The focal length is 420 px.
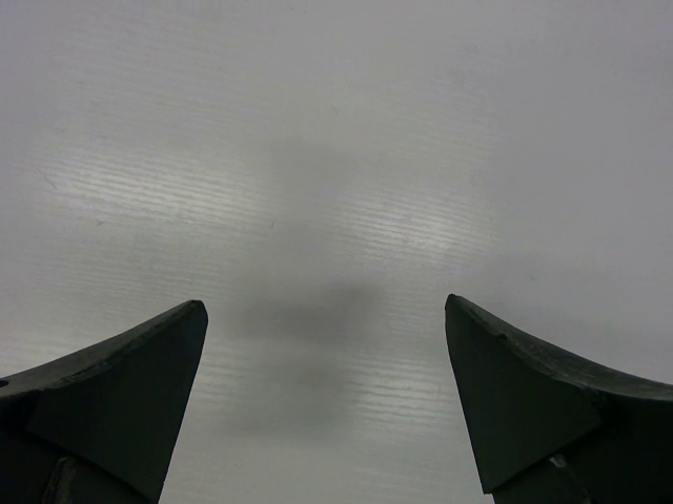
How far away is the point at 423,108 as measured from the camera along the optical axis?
218 mm

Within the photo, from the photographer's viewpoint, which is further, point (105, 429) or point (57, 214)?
point (57, 214)

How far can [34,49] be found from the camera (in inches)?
7.84

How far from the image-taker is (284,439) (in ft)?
0.706

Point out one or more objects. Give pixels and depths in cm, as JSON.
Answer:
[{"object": "white table", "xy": [337, 117], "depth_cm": 21.4}]

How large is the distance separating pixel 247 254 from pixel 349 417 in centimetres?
10.0

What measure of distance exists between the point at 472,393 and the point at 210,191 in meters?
0.154

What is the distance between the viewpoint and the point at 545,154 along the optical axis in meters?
0.225

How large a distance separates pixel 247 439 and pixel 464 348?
0.455 feet

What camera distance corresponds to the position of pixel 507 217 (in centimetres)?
22.3

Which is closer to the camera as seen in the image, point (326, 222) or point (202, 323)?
point (202, 323)

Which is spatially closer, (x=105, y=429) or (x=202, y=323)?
(x=105, y=429)

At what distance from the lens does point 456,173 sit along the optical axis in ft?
0.722

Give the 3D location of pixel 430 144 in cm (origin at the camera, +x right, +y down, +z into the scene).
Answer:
(4.8, -5.8, 21.9)

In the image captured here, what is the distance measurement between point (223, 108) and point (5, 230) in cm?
12.1

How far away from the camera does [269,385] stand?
214 millimetres

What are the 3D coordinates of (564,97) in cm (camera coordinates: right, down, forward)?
(12.3, -8.6, 22.5)

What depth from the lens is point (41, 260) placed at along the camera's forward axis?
0.662 ft
